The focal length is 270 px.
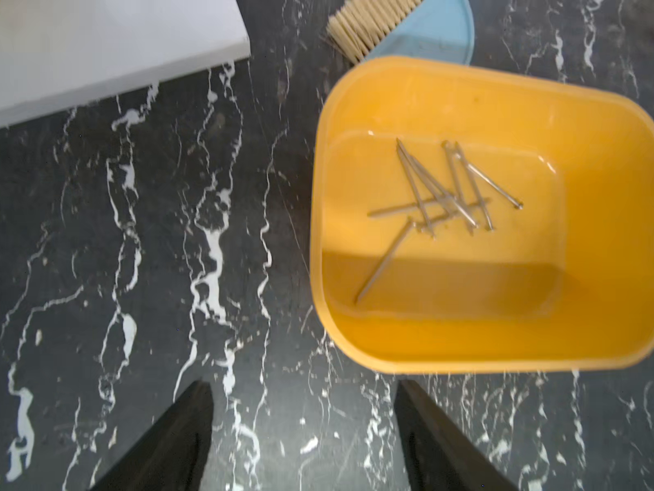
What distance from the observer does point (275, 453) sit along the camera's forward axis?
0.646ft

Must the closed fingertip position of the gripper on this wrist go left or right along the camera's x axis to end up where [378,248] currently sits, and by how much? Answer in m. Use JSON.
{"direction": "right", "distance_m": 0.046}

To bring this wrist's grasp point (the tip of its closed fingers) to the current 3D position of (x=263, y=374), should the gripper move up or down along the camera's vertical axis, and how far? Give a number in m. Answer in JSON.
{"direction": "down", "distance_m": 0.038}

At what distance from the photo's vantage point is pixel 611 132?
0.210 m

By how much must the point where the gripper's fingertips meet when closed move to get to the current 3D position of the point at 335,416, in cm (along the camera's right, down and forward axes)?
(1.3, 7.1, 11.2)

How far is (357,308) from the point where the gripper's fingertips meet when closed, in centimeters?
11.7

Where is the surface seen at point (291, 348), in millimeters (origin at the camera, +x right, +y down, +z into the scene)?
(-27, 70, 201)

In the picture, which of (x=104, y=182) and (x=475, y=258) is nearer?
(x=104, y=182)

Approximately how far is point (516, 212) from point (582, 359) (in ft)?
0.352

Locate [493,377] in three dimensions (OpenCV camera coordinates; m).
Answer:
(0.136, 0.102, 0.240)

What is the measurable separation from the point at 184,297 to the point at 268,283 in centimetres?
5.8

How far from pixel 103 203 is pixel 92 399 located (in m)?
0.121

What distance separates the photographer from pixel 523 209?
24.3 centimetres

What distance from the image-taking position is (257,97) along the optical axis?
0.199 metres

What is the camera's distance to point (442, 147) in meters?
0.226

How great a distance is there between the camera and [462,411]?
0.764 feet

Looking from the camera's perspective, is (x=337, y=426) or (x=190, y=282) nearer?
(x=190, y=282)

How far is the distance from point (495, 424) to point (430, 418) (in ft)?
0.700

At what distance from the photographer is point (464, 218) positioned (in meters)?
0.230

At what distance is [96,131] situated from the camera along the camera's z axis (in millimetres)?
173

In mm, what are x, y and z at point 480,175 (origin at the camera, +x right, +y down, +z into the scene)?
(124, -54, 233)

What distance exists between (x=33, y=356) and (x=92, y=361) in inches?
1.38

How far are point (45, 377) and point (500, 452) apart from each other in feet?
1.117

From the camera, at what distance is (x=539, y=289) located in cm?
24.8

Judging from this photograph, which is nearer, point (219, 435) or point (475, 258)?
point (219, 435)
